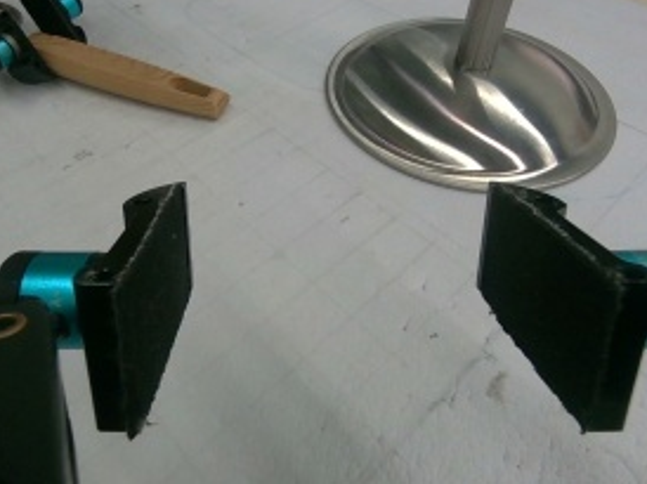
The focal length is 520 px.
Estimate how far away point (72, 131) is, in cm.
25.8
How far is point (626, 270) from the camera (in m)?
0.07
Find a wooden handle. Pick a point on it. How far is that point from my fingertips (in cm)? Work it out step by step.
Where the fingertips would meet: pixel (323, 230), depth ≈ 11.2 cm
Wooden handle: pixel (83, 64), depth ≈ 26.8 cm
Ahead = object depth - fingertip depth = 26.8 - 11.2 = 15.6 cm
Right of the fingertips ≈ -11.3 cm
Down from the fingertips ≈ -7.7 cm
Straight-line distance = sqrt(ahead^2 + right^2 + down^2) = sqrt(15.6^2 + (-11.3)^2 + (-7.7)^2) = 20.7 cm
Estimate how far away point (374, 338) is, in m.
0.18
